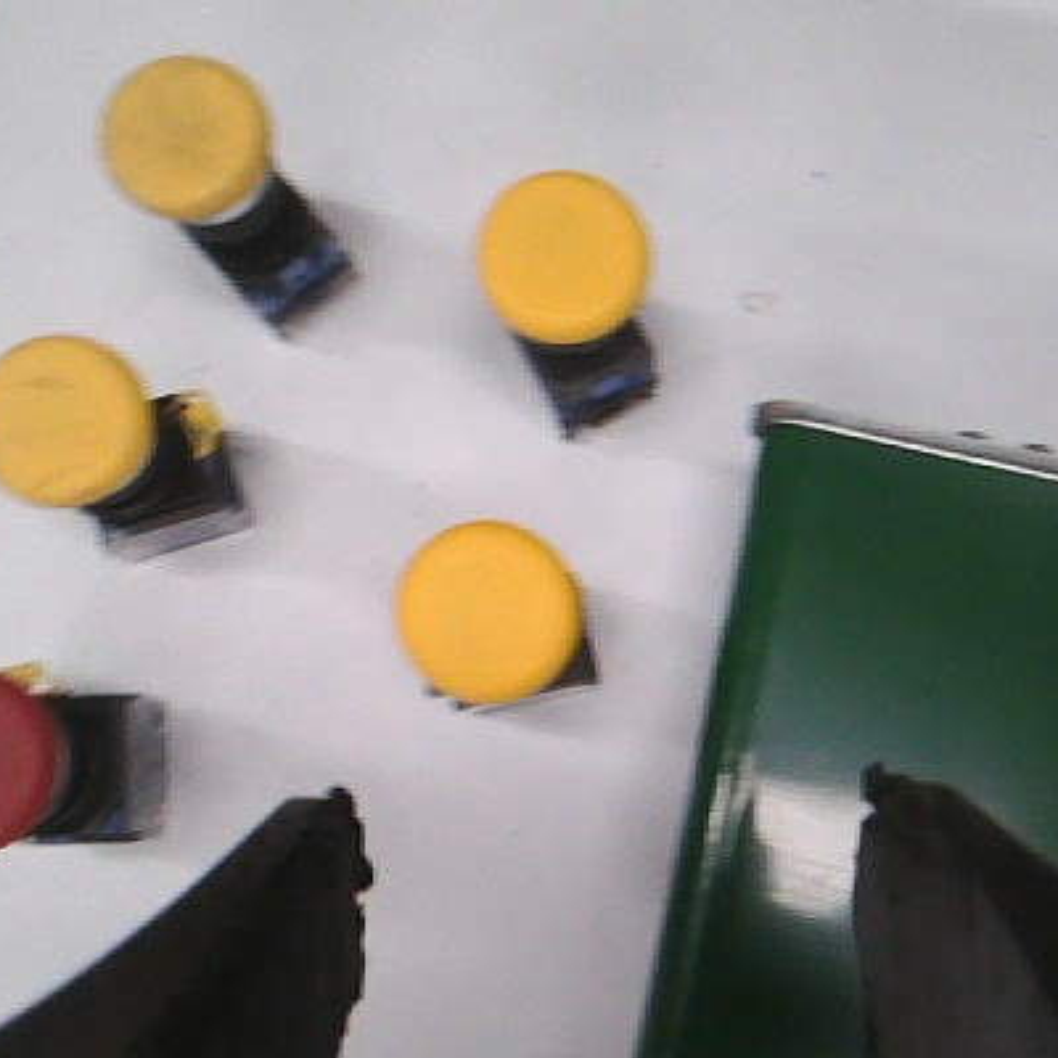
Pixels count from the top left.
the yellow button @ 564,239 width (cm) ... 3.6
